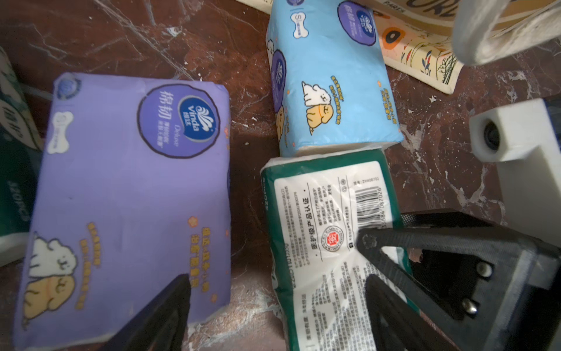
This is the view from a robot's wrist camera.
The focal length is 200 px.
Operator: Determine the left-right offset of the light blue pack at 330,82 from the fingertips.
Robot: 1.6 inches to the right.
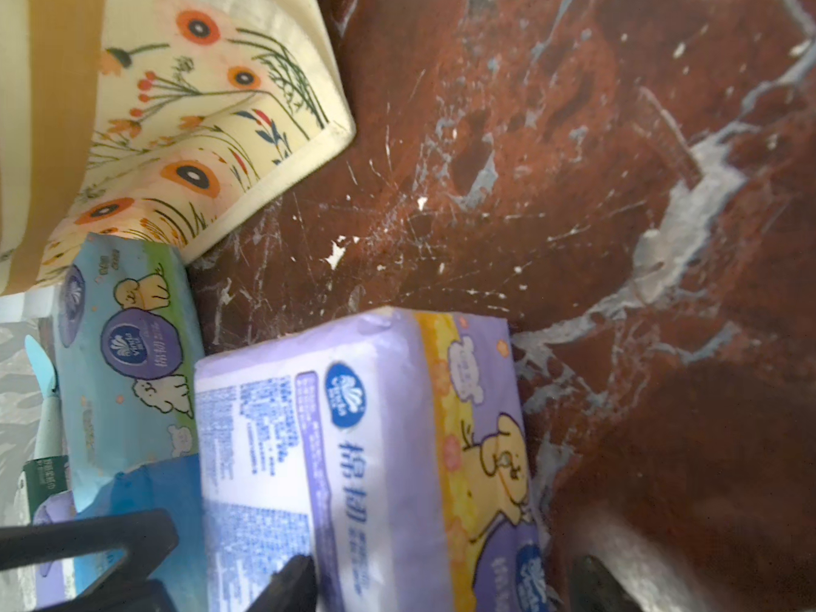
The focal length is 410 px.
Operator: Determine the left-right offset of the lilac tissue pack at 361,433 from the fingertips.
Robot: 0.7 inches to the left.
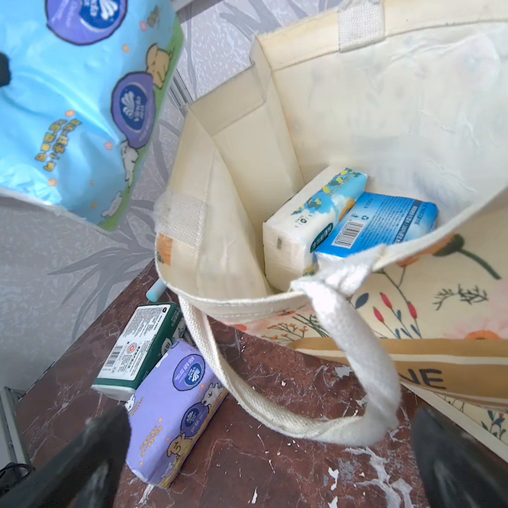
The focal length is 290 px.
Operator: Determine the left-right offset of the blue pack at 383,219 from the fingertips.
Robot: 4.7 inches to the right.
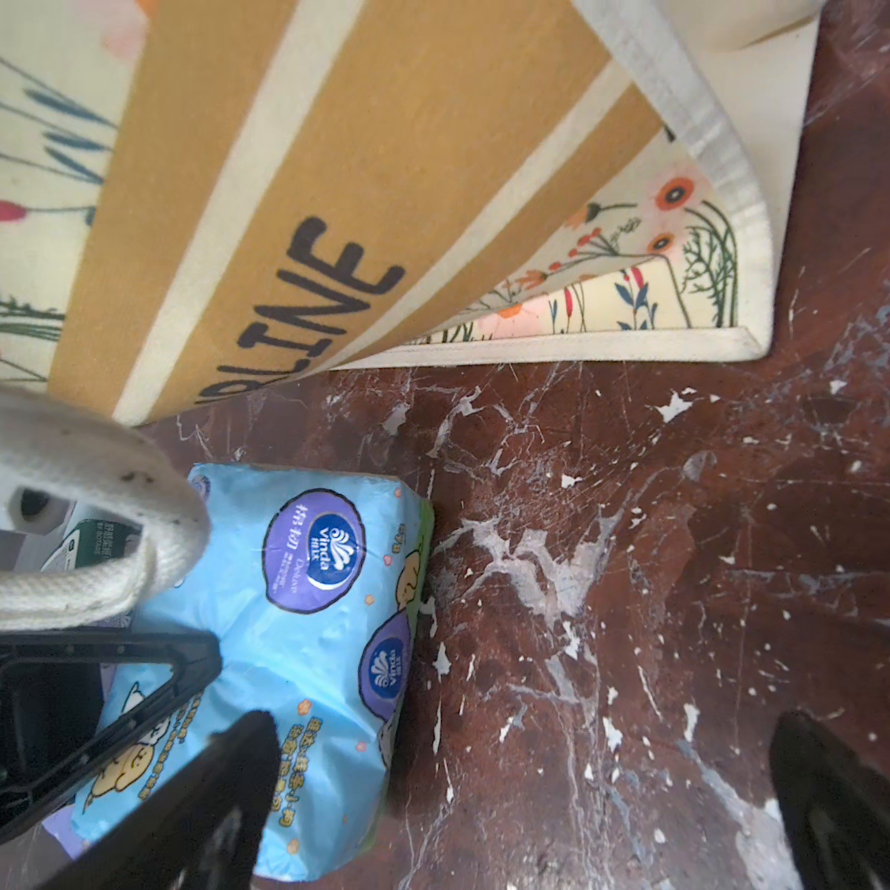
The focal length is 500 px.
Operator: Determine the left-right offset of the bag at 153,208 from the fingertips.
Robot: 3.2 inches to the left.
